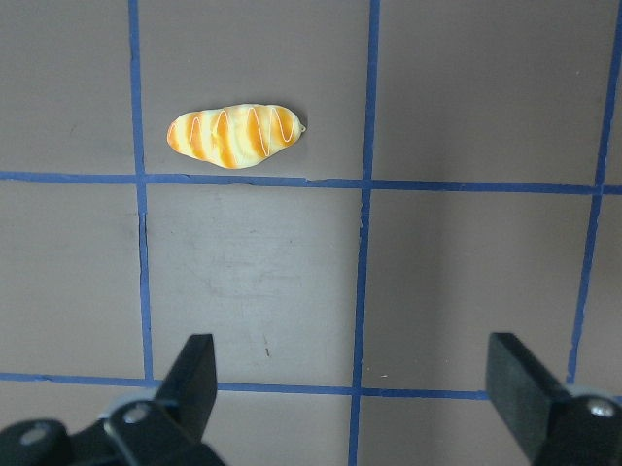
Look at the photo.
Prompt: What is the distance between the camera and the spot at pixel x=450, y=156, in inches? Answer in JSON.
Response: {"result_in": 18.6}

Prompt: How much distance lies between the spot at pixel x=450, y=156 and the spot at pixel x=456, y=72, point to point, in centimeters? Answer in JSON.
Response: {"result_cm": 8.4}

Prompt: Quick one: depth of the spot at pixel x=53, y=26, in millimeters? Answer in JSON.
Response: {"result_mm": 460}

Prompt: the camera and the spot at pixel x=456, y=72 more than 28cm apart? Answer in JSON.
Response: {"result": true}

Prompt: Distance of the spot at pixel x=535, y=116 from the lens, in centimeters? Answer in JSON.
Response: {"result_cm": 46.3}

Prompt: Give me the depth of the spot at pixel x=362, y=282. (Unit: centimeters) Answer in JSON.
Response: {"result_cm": 50.4}

